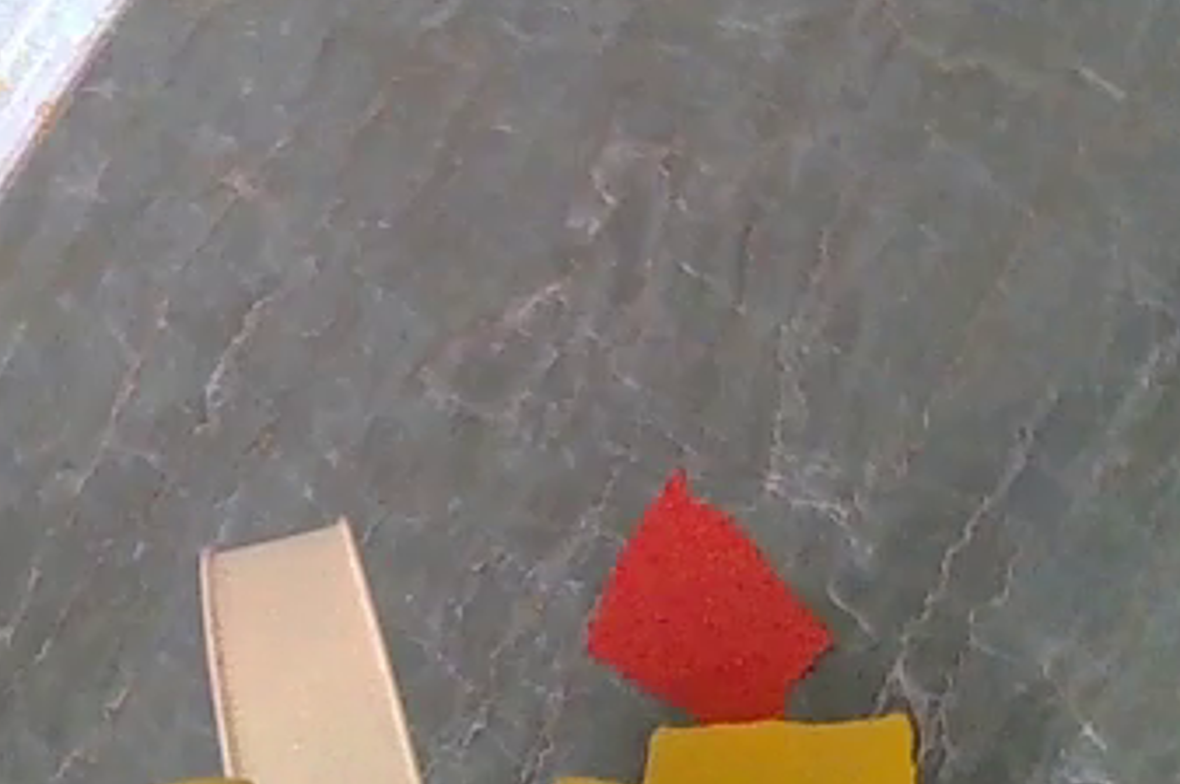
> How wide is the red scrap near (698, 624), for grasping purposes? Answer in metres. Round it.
approximately 0.05 metres
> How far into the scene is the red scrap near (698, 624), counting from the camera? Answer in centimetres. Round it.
approximately 27 centimetres
